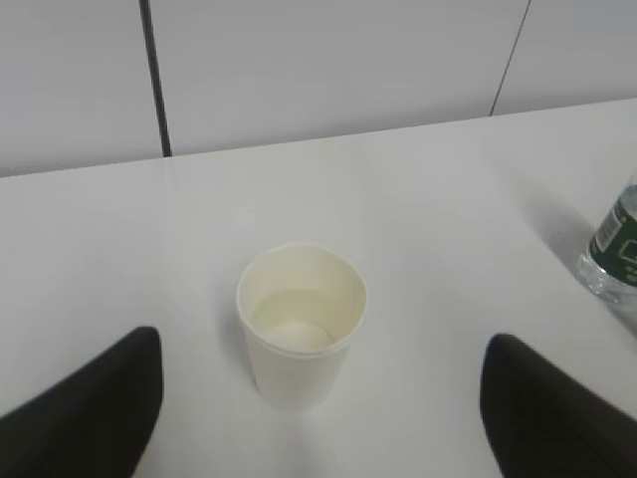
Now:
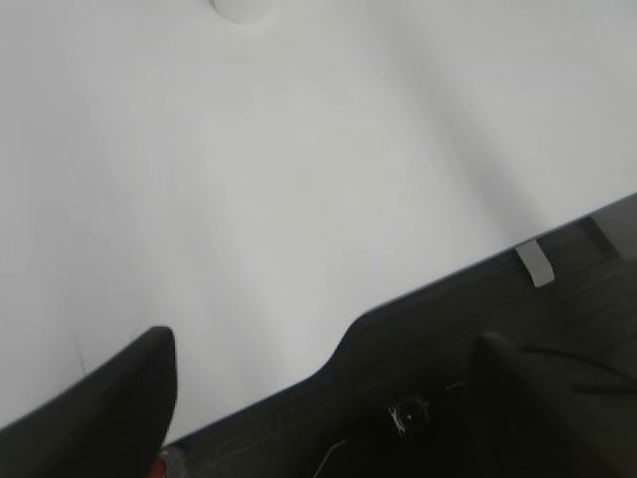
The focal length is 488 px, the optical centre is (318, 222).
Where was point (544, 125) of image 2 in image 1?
out of view
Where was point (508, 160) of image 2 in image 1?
out of view
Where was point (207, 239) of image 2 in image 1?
out of view
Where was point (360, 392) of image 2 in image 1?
out of view
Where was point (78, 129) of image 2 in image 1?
out of view
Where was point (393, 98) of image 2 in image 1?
out of view
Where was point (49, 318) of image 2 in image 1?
out of view
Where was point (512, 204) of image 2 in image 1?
out of view
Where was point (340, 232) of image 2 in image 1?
out of view
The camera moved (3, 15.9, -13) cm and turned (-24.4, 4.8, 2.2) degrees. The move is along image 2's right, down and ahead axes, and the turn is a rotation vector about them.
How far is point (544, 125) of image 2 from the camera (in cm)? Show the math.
Same point in image 1: out of view, so can't triangulate
Depth by eye ≈ 43.1 cm
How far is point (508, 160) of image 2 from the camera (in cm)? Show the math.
Same point in image 1: out of view, so can't triangulate
Depth by eye ≈ 41.0 cm
